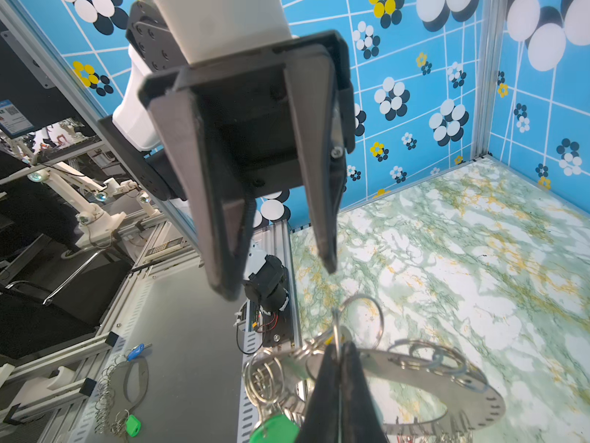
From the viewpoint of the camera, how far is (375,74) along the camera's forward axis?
650 millimetres

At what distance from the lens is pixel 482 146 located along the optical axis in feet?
2.490

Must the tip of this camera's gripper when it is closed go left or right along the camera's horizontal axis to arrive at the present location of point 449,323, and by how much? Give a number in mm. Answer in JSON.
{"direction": "right", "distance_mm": 286}

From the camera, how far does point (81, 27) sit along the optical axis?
1.931ft

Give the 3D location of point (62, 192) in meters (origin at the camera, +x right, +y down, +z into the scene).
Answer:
(-0.910, -0.113, 1.165)

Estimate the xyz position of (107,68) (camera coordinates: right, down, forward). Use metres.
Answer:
(-0.413, -0.323, 0.631)

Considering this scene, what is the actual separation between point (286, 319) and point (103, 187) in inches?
40.48

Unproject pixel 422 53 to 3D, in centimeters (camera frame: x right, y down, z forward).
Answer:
(35.1, -43.7, 62.6)

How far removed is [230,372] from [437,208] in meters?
0.647

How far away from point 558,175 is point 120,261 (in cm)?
221.1

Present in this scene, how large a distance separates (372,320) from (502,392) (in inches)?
9.27

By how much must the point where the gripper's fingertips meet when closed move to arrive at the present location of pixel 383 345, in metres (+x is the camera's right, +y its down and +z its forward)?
(0.160, 0.181, 0.377)

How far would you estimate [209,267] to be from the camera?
0.094 m

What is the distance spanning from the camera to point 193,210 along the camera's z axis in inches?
4.01

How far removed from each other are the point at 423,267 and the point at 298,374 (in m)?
0.533

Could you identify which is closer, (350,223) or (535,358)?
(535,358)

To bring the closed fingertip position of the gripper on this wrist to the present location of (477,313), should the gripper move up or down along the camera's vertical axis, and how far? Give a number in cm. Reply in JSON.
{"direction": "down", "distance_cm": 12.1}

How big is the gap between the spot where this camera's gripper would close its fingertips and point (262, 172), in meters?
0.100

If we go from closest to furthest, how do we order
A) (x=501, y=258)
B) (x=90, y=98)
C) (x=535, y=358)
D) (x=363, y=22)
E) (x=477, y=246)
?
(x=535, y=358), (x=501, y=258), (x=477, y=246), (x=363, y=22), (x=90, y=98)

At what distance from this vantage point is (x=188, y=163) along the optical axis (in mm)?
105

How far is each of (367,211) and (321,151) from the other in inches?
27.76

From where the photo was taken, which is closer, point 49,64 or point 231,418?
point 231,418

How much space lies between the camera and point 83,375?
73.6cm

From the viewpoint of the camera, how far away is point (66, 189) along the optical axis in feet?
3.805

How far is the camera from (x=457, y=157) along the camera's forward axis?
80.5 centimetres

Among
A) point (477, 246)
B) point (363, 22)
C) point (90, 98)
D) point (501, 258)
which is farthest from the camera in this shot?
point (90, 98)

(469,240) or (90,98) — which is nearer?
(469,240)
